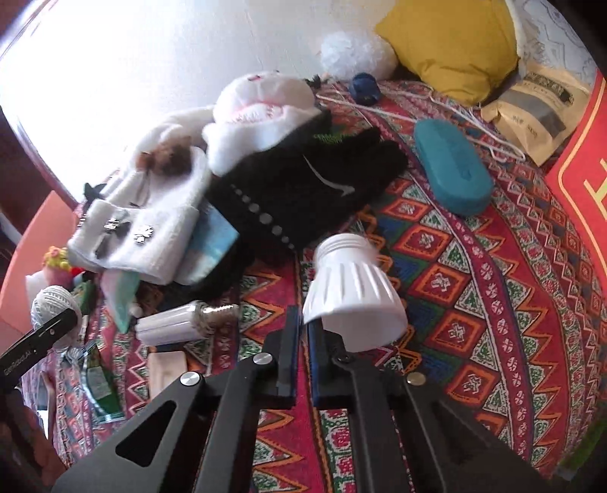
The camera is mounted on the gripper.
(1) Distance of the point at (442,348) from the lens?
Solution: 4.8 in
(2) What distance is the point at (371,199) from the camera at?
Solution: 8.0 in
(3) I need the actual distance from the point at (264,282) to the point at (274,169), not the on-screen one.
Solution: 3.5 in
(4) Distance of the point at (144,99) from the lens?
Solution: 18.5 in
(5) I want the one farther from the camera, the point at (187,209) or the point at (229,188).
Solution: the point at (187,209)
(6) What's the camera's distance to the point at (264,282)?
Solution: 7.0 in
